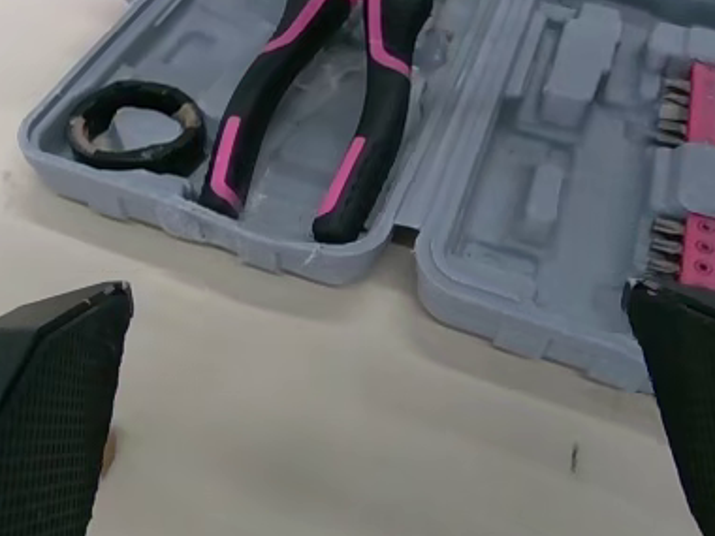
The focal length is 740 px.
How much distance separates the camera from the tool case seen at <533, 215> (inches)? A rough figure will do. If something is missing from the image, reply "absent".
9
